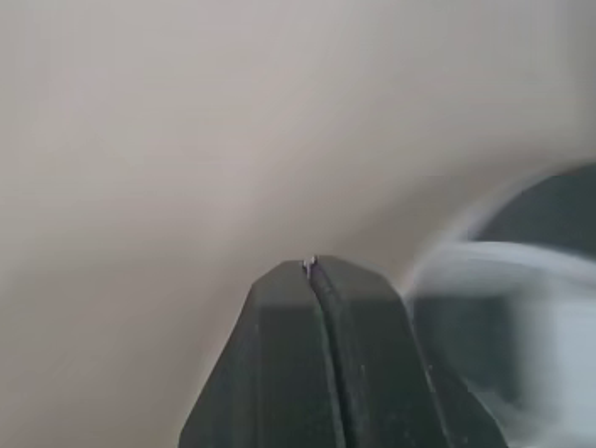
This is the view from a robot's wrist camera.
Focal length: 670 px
In the real scene, the spot at (218,381) and the spot at (308,386) are separated by 1.0 centimetres, point to point.
In the real scene, the spot at (200,249) and the spot at (341,325) are separated by 7.9 centimetres, point to point.
In the real scene, the spot at (335,305) and the spot at (377,288) are separated by 0.7 centimetres, point to point.
The distance between the lens and the spot at (377,288) is 7.7 centimetres.
The image puts the spot at (218,381) at a depth of 6.7 centimetres.
